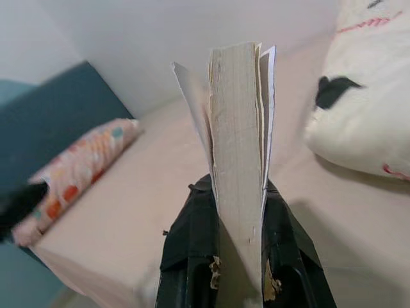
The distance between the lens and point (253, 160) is 8.7 centimeters.
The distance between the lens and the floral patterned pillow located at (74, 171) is 96.8 centimeters.
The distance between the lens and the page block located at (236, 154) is 8.9 centimeters.
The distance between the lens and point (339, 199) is 29.4 centimeters.
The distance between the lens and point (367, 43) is 45.7 centimeters.
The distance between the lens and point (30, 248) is 93.7 centimeters.
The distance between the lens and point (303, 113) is 49.8 centimeters.
